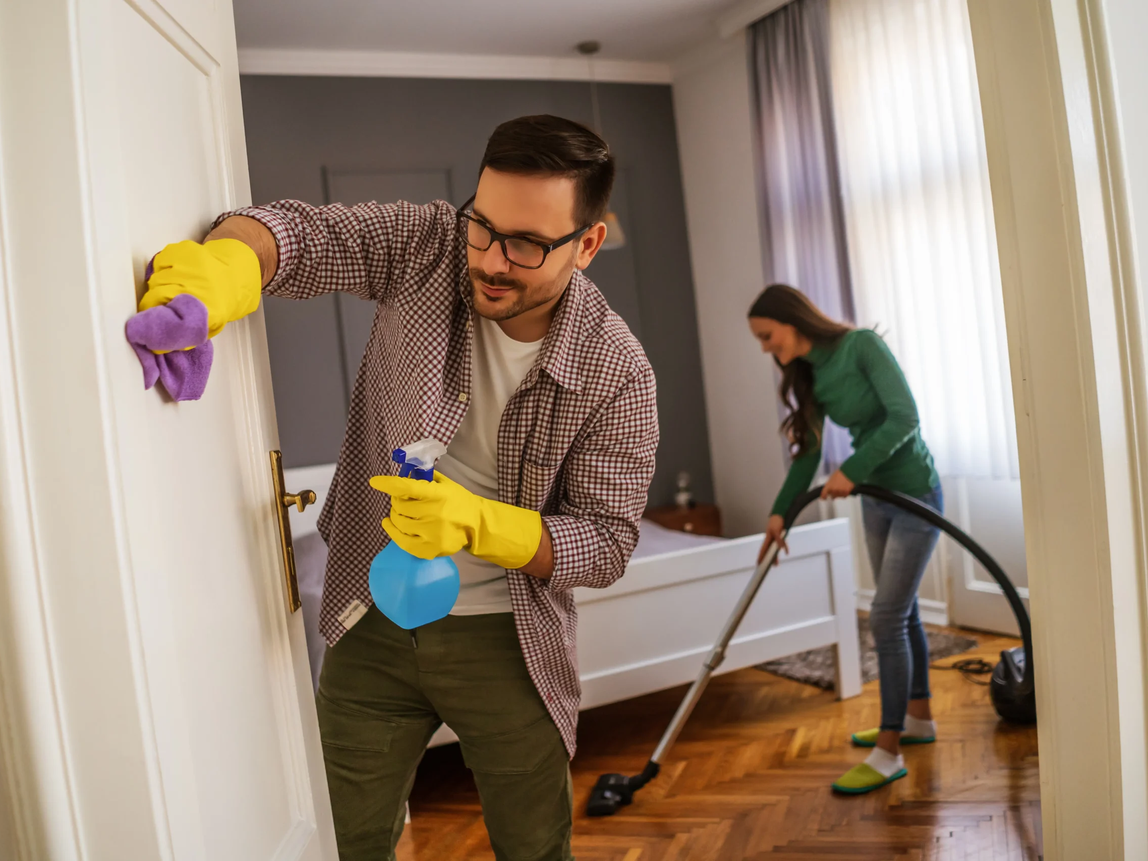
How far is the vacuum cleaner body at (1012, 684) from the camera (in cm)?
284.2
